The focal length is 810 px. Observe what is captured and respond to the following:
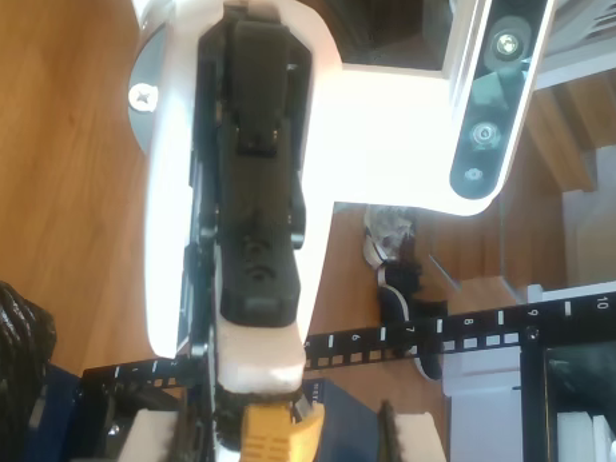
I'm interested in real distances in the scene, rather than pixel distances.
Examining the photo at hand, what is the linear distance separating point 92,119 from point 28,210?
1.121 ft

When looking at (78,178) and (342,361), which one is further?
(78,178)

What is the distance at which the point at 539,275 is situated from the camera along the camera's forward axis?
3.893 m

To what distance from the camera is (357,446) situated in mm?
636

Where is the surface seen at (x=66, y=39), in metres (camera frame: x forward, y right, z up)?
(2.053, -0.606, 0.480)

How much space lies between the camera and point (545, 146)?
4192mm

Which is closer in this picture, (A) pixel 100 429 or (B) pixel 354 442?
(B) pixel 354 442

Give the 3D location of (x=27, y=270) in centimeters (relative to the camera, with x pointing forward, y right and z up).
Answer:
(181.4, -62.8, -8.8)

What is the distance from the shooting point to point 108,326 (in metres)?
2.003

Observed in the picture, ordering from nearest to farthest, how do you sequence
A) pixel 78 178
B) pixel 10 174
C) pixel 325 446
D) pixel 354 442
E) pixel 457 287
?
1. pixel 325 446
2. pixel 354 442
3. pixel 10 174
4. pixel 78 178
5. pixel 457 287

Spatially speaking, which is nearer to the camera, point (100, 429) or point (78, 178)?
point (100, 429)

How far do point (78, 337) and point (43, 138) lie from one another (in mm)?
478

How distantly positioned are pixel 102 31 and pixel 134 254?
59.8cm

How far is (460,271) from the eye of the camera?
3.350 m

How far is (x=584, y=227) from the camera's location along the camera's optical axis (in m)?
4.176

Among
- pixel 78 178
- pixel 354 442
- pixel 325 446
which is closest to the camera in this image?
pixel 325 446

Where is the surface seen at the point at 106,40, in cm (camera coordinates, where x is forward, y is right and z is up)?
(217.8, -53.6, 50.6)

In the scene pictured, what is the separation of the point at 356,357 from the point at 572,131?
3975 mm

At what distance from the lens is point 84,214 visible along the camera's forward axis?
1.995m

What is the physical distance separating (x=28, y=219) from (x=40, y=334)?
1.268m

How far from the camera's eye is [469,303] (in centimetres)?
336.0

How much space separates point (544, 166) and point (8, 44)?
3.016 m

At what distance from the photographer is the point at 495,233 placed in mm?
3576
